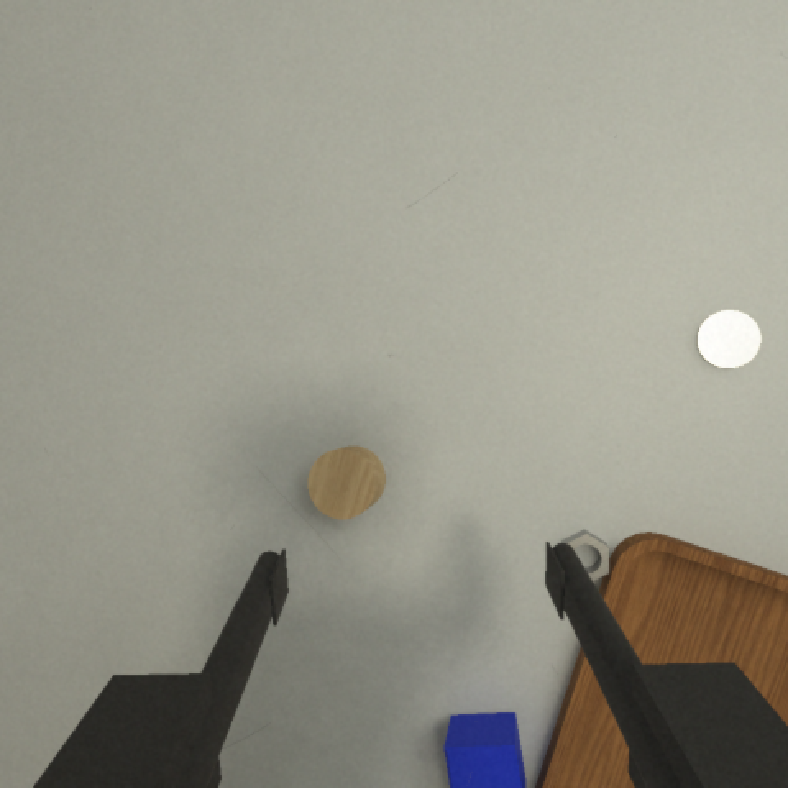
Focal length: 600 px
The alignment correction needed for the block @ (485, 751) in the gripper's own frame is 1.3 inches right and 4.9 inches down.
In tool coordinates, the vertical delta from the gripper's pointing axis to the coin @ (728, 339) is 1.8 inches up.
Relative to the end effector, the coin @ (728, 339) falls on the right.
Of the cylinder @ (347, 481) and point (504, 229), the one closer to the gripper's fingertips is the cylinder @ (347, 481).
To line up with the nut @ (601, 547), the gripper must shift right.
Measured at the fingertips, my distance to point (245, 744) is 8.8 inches.
